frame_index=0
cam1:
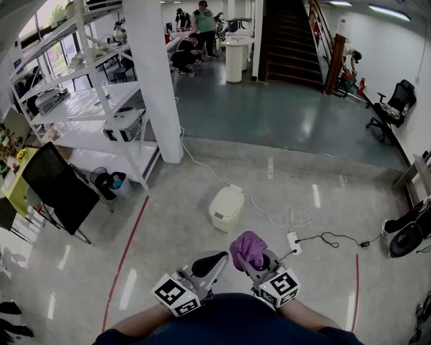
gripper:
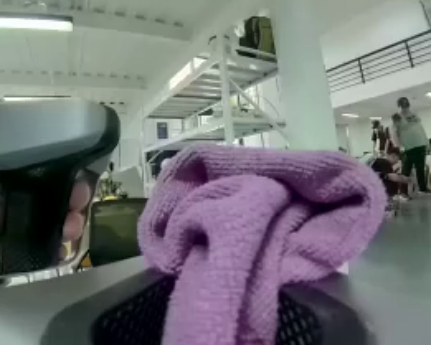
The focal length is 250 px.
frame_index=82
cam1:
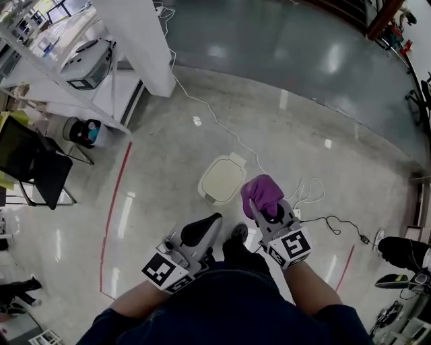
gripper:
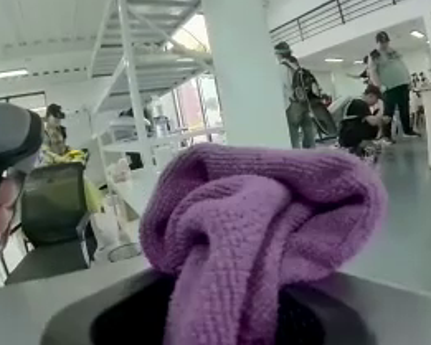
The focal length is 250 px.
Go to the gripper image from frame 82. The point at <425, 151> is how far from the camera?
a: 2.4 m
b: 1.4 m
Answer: a
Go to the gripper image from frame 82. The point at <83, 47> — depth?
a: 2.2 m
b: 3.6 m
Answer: b
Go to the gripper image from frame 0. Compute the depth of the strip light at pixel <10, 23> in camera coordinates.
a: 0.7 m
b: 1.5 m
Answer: b
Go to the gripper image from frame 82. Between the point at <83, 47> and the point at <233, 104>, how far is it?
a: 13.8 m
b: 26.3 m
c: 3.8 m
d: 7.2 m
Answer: c
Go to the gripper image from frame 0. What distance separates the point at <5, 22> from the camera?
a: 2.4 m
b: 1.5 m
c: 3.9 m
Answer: b
